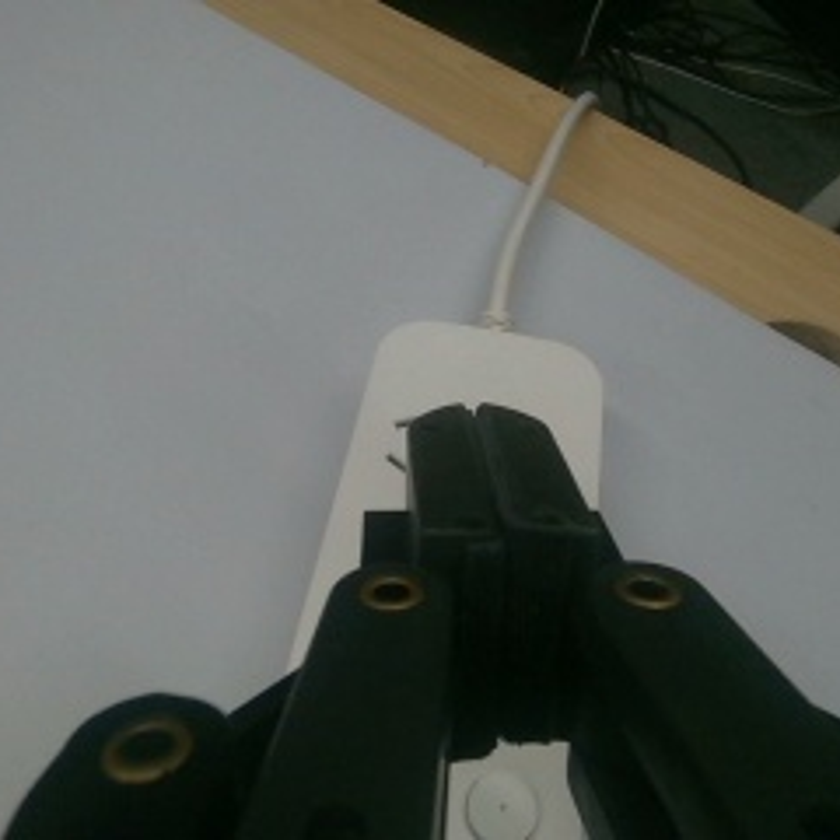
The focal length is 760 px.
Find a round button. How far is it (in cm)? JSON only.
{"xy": [498, 796], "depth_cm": 15.4}
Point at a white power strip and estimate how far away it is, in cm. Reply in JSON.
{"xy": [442, 362], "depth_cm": 22.1}
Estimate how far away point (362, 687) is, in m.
0.060
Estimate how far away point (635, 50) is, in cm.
169.0
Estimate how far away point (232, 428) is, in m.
0.243
